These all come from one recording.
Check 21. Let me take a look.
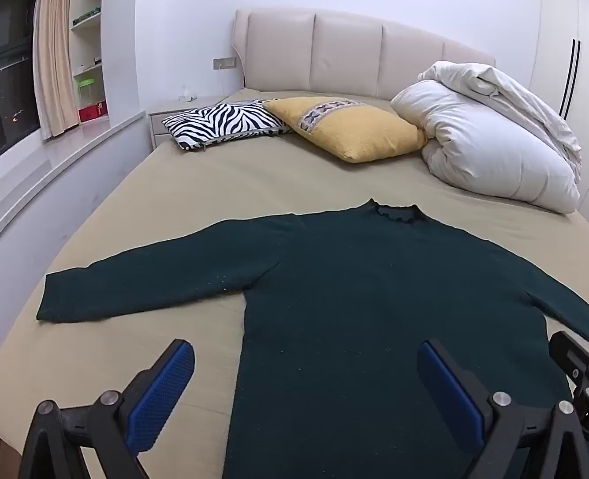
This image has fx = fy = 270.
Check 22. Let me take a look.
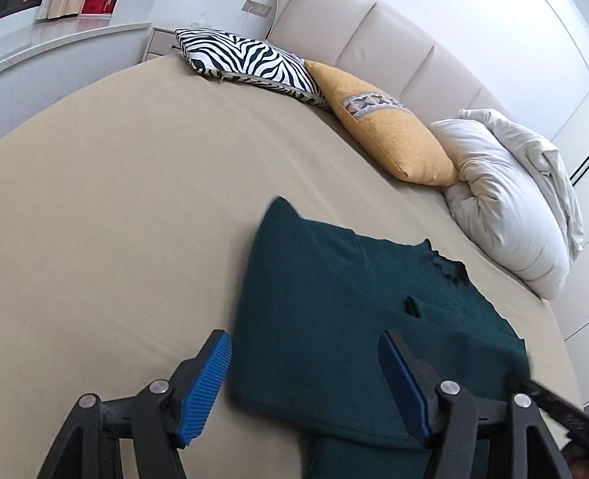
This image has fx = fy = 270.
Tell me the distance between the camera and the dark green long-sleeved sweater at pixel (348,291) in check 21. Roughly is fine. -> Approximately 0.33 meters
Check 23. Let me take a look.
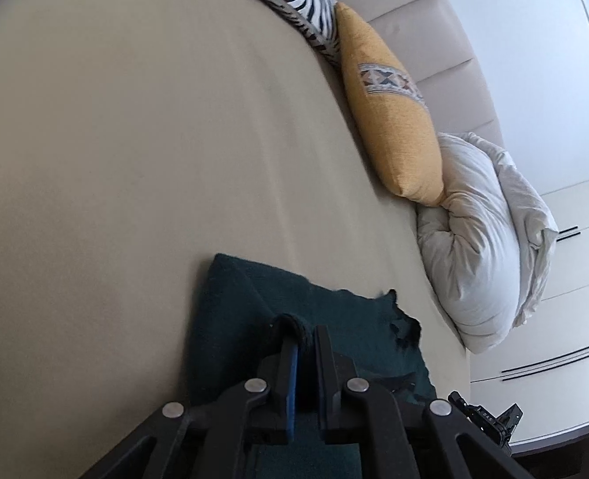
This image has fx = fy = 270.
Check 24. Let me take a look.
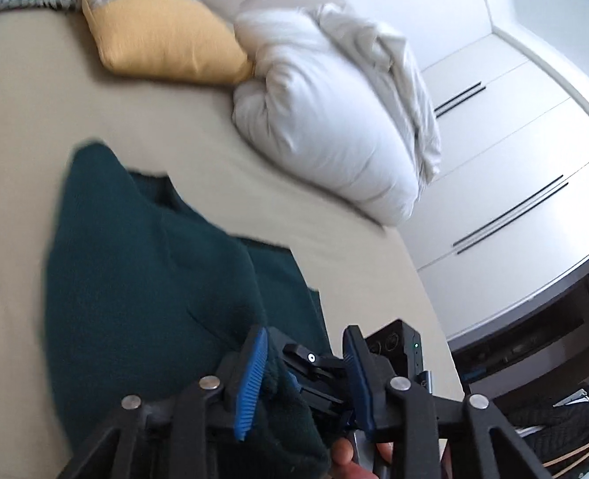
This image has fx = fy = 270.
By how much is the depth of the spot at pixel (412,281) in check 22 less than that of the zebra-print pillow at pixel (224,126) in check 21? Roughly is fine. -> 0.40 meters
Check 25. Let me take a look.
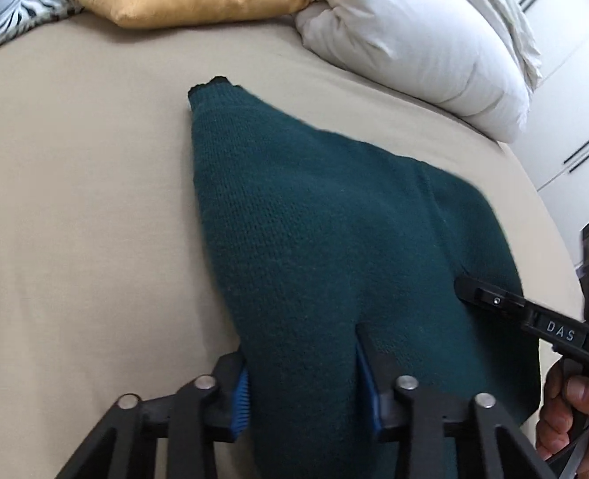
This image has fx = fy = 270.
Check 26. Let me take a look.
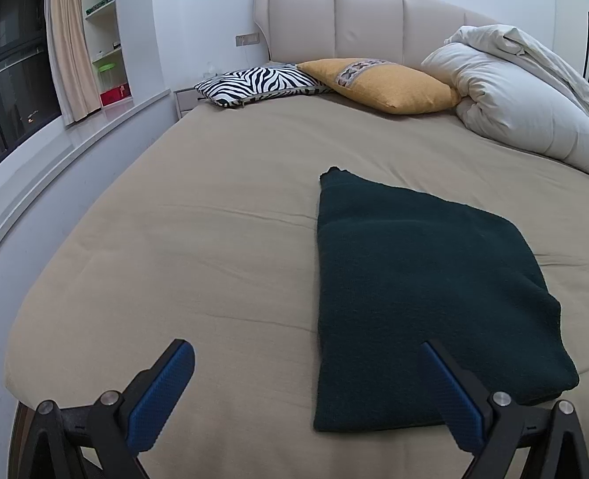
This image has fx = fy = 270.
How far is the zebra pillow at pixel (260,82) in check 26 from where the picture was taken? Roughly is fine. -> Approximately 0.67 meters
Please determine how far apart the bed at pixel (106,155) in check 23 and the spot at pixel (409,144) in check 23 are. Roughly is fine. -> Approximately 0.38 meters
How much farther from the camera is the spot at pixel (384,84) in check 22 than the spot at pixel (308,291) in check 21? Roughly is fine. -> 1.03 meters
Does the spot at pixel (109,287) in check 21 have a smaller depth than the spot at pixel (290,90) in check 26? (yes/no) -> Yes
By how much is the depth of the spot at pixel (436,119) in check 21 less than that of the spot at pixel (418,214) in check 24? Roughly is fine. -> 1.02 meters
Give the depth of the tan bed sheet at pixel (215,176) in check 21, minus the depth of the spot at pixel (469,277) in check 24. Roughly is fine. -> -0.81 meters
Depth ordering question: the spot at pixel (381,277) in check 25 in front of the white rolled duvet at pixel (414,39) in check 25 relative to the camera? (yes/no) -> Yes
